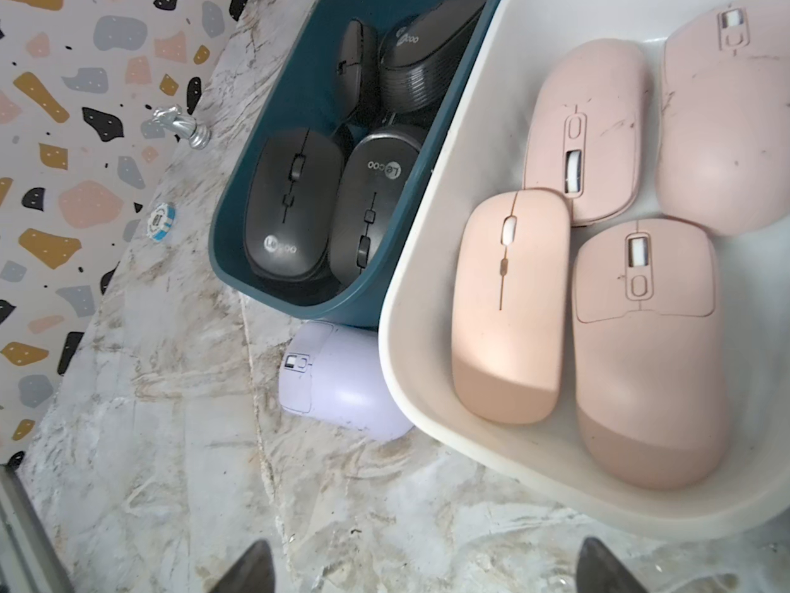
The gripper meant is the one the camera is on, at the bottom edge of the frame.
> Is the gap between the fingertips and the topmost black mouse seen at (425, 46) smaller than 20 in?
Yep
